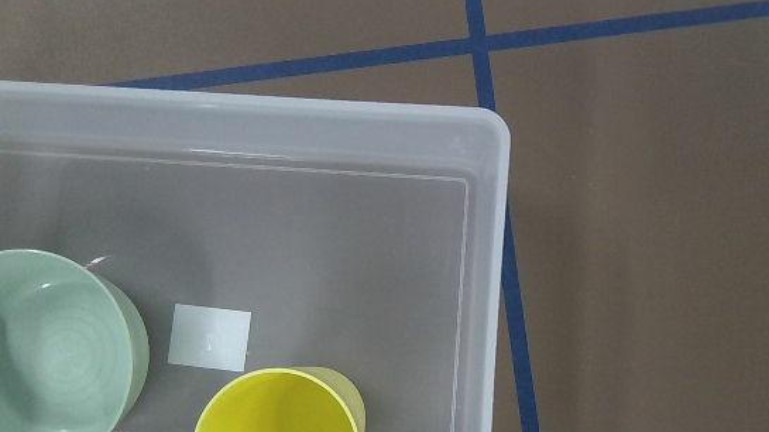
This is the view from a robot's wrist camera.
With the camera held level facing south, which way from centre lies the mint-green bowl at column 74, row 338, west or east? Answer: east
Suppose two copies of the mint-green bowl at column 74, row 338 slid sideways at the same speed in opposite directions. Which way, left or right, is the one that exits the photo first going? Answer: left
